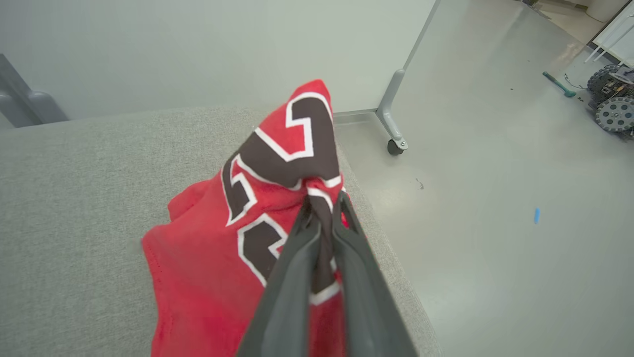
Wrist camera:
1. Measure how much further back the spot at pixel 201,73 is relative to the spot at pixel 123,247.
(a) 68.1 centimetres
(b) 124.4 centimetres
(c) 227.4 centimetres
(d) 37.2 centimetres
d
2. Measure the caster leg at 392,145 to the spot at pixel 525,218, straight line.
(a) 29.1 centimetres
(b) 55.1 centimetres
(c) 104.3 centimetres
b
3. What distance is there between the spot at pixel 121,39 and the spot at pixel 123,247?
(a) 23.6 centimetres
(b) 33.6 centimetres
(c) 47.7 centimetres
c
